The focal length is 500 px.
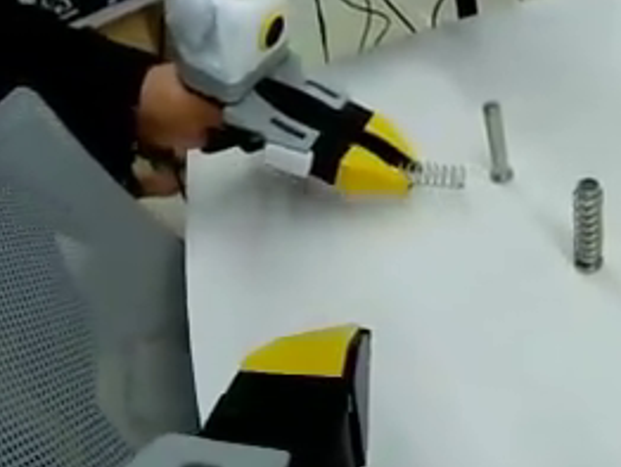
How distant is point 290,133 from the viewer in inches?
12.81

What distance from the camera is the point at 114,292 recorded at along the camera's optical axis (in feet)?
1.05

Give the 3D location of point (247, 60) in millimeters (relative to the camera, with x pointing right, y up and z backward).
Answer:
(-43, 103, -300)

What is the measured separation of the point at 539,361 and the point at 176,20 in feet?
0.91

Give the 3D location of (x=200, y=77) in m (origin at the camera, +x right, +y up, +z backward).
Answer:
(-0.076, 0.096, -0.315)

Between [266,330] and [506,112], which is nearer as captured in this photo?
[266,330]

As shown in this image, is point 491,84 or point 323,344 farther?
point 491,84

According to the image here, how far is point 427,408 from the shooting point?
228 mm

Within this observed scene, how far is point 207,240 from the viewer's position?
0.39m

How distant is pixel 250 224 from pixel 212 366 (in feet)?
0.42

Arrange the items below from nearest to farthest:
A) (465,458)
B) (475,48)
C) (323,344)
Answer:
(323,344) < (465,458) < (475,48)

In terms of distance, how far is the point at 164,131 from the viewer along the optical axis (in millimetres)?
357

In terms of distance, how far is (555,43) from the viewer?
46.3 centimetres

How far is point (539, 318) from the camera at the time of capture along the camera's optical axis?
9.41 inches

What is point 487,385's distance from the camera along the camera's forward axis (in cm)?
22.4

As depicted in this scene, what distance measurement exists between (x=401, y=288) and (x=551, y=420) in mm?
119

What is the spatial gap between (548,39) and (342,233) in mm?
343

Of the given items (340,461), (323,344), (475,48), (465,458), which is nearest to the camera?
(340,461)

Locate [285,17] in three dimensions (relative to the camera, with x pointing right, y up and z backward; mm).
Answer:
(-22, 136, -308)

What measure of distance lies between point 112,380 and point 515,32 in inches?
21.11

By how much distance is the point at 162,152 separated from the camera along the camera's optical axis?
0.38 metres

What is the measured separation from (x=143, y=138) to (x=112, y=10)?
70.73 inches

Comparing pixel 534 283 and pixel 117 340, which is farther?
pixel 117 340
